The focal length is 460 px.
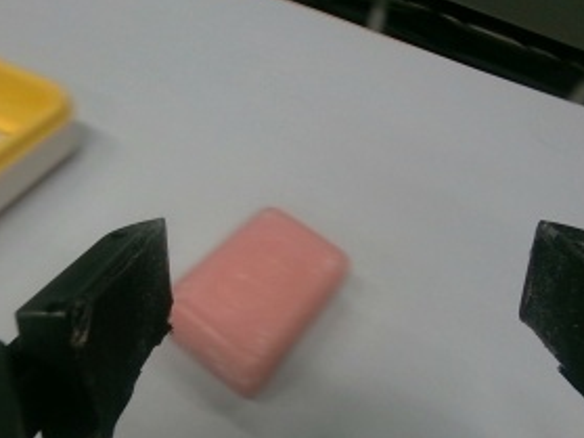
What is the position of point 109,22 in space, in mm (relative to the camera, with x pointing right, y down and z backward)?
(-143, -155, -362)

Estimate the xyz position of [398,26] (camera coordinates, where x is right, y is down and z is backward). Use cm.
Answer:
(41.7, -75.0, -177.2)

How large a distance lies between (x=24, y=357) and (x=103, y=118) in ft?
0.823

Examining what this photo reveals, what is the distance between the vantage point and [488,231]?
27.7 centimetres

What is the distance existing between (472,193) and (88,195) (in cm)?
23.3

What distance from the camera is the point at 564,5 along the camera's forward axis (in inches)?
55.96

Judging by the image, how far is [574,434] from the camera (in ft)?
0.655

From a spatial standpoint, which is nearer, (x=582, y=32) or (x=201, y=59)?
(x=201, y=59)

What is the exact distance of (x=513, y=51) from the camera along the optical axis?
1.825m

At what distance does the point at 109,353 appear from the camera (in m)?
0.069

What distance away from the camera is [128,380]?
2.93 inches

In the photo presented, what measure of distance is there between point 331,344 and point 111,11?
0.325m

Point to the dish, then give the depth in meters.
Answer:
(47,105), 0.244 meters

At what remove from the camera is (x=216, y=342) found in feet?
0.564

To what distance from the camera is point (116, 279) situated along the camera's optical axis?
7.1 centimetres

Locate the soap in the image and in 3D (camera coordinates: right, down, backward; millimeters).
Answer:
[262, 294], at (-12, 31, -186)

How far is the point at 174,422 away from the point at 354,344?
85 mm

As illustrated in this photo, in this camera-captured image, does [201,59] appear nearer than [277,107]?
No
